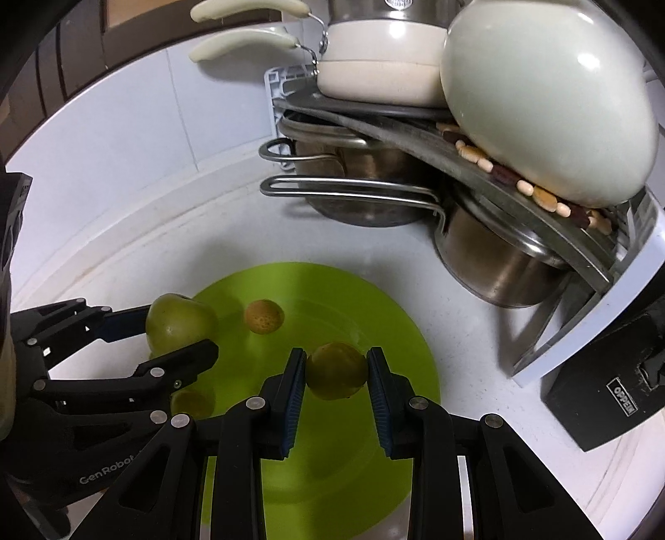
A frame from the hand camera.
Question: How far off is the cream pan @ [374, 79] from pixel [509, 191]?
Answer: 145 mm.

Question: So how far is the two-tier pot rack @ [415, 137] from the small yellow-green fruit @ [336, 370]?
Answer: 149 mm.

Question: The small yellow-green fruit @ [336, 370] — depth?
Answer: 105 mm.

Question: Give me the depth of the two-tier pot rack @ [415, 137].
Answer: 143 mm.

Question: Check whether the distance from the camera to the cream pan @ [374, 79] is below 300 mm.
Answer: Yes.

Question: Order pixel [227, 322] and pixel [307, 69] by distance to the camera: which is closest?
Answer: Pixel [227, 322].

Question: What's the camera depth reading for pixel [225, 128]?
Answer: 283 mm.

